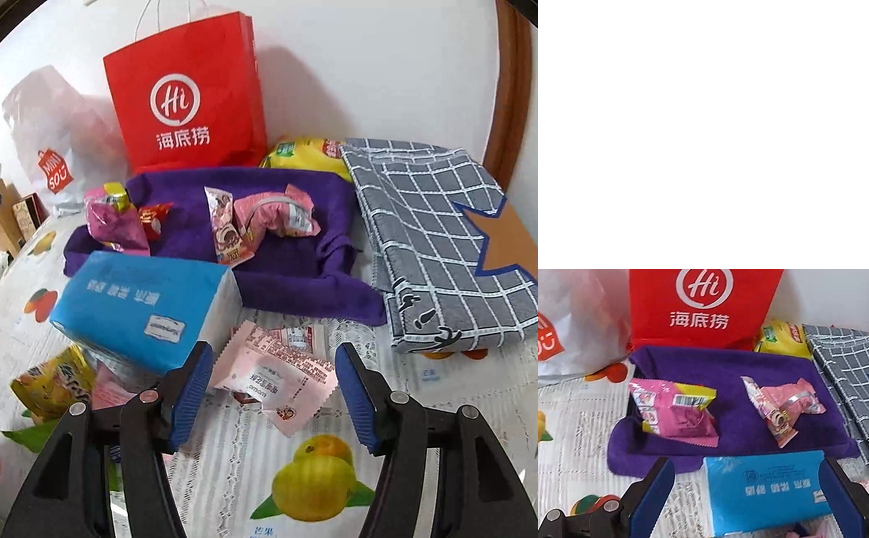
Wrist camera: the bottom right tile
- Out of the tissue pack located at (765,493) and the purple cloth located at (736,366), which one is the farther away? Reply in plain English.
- Of the tissue pack located at (765,493) and the purple cloth located at (736,366), the more distant from the viewpoint is the purple cloth.
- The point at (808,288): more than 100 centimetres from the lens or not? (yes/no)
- no
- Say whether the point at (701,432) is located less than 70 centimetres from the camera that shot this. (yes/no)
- yes
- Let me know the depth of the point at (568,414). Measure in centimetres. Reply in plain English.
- From the lens, the point at (568,414) is about 31.1 centimetres away.
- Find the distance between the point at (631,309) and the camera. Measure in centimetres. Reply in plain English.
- From the viewpoint of this photo, the point at (631,309) is 31.8 centimetres away.
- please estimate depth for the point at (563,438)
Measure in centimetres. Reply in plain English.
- The point at (563,438) has a depth from the camera of 28.7 centimetres.
